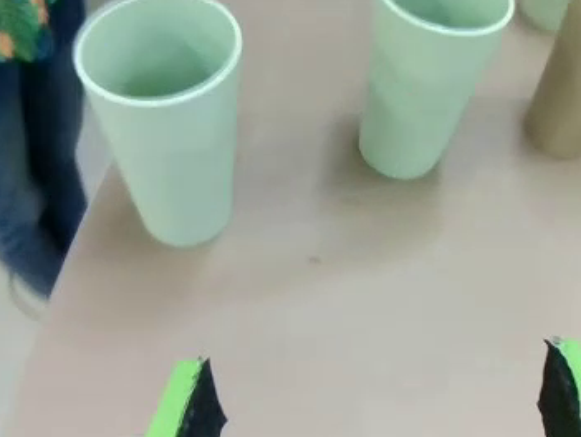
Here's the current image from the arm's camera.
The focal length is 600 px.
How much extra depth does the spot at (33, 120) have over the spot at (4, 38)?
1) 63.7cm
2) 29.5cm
2)
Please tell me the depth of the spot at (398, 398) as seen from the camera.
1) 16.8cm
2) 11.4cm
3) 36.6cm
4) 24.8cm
3)
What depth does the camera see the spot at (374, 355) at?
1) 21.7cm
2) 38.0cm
2)
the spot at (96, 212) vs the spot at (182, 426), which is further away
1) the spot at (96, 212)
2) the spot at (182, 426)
1)
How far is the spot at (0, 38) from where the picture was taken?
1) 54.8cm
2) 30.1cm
1)
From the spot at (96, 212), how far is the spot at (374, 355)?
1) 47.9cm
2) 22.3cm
2)
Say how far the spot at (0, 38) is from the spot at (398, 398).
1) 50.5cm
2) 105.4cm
1)
